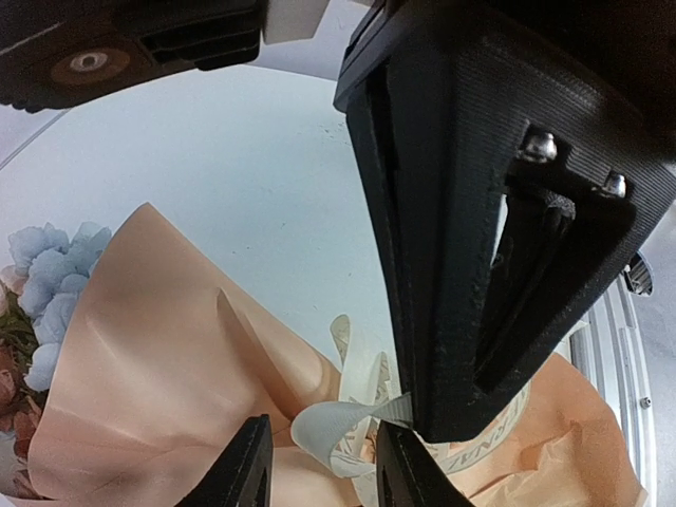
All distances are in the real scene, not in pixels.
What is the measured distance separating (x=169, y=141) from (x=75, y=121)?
0.185 m

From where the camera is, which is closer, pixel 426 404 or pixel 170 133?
pixel 426 404

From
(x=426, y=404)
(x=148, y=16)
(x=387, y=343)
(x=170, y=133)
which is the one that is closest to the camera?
(x=148, y=16)

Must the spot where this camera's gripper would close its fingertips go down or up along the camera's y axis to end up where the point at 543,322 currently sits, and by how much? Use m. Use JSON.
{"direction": "up", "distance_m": 0.036}

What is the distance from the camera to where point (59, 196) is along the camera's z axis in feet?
1.051

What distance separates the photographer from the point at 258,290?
281mm

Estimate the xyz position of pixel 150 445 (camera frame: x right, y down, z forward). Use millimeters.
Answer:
(-79, 87, 129)

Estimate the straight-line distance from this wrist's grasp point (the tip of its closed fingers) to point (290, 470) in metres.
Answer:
0.066

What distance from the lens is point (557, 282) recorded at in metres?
0.065

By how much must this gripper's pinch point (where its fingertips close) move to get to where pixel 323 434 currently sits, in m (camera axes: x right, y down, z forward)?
(-0.002, 0.002, 0.001)

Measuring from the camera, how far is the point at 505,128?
40mm

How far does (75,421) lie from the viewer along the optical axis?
0.113 metres

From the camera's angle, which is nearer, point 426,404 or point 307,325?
point 426,404

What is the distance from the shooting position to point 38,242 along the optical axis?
19.5 cm

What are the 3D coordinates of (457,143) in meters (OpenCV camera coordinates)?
(0.016, -0.013, 0.042)

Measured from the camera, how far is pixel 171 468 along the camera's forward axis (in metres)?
0.113

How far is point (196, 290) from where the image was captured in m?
0.161

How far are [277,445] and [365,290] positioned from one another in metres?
0.154

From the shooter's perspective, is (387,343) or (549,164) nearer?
(549,164)

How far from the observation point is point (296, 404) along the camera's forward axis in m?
0.170

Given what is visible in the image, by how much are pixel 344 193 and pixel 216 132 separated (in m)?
0.185

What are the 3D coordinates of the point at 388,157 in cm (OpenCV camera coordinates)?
(1.2, -1.9, 7.3)

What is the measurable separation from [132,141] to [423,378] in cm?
45.0

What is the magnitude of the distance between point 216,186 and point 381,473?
32.0 centimetres

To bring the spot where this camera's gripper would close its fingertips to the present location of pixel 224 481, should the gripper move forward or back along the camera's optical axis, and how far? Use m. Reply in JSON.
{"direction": "back", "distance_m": 0.033}

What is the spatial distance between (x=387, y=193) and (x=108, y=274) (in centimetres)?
13.7

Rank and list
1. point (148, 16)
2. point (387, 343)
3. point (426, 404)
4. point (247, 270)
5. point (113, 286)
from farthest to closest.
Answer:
point (247, 270)
point (387, 343)
point (113, 286)
point (426, 404)
point (148, 16)
